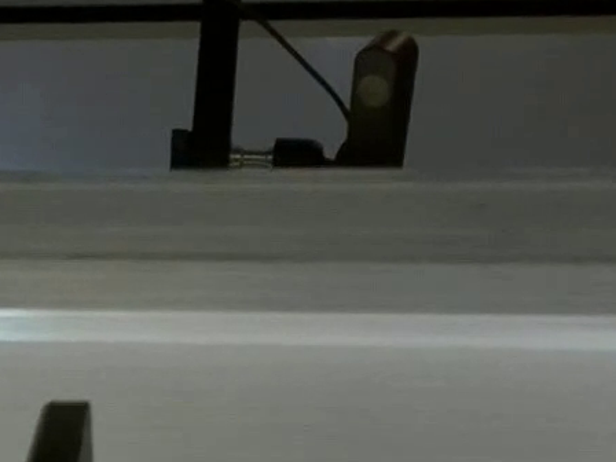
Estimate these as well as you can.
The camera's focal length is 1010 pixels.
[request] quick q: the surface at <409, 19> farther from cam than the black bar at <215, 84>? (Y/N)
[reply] Y
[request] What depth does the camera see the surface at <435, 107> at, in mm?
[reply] 1676 mm
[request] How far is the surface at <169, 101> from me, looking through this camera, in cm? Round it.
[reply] 163 cm
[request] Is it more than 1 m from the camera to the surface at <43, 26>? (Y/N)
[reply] Y
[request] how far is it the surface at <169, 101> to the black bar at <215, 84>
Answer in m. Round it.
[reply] 0.97 m
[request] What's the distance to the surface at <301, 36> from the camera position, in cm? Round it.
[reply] 157 cm
